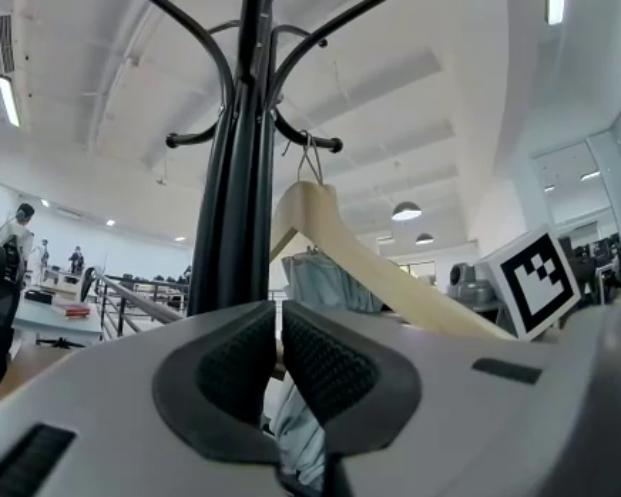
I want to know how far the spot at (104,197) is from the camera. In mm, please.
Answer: 3073 millimetres
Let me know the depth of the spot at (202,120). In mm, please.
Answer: 2588 millimetres
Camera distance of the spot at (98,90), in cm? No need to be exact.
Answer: 147 centimetres
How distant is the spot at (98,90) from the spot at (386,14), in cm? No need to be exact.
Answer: 370 centimetres
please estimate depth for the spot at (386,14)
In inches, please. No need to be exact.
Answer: 57 inches
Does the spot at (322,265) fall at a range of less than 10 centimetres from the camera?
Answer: Nope
